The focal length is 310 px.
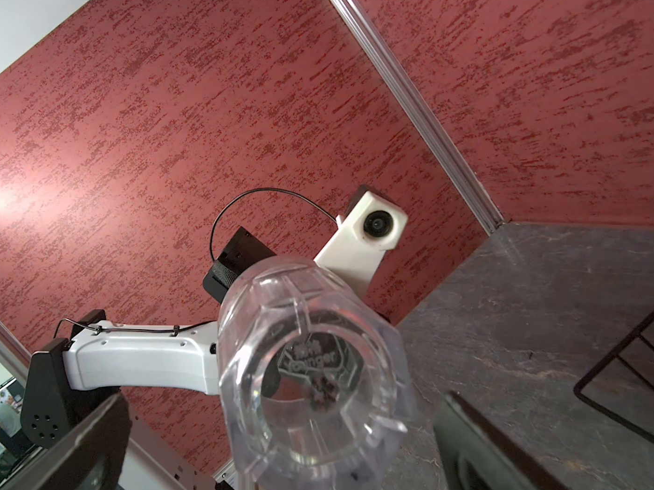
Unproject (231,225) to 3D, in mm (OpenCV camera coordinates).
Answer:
(-221, -43, 697)

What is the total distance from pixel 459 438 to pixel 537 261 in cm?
65.3

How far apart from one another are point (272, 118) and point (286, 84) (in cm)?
8.0

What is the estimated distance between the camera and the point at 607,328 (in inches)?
18.70

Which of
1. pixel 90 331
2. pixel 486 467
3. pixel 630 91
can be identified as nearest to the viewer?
pixel 486 467

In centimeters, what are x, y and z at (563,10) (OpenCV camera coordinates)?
(30.4, -28.8, 45.1)

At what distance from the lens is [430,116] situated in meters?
0.777

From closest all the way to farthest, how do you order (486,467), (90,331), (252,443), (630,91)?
1. (486,467)
2. (252,443)
3. (90,331)
4. (630,91)

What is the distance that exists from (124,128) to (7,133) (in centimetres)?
23.4

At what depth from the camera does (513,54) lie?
21.15 inches

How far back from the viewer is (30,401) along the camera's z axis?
0.989ft

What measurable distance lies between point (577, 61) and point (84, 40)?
2.862ft

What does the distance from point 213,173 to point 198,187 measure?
0.150 feet

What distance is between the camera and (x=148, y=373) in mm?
317

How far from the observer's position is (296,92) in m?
0.712

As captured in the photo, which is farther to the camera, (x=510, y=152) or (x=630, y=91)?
(x=510, y=152)

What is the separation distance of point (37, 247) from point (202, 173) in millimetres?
382

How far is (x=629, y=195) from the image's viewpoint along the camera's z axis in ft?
1.879

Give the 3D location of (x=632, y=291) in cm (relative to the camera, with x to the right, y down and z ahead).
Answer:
(40.3, 5.6, 49.4)

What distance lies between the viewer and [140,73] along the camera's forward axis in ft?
2.014

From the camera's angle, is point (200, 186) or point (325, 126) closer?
point (200, 186)

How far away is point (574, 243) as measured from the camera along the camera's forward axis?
623 millimetres

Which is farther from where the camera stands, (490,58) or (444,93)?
(444,93)
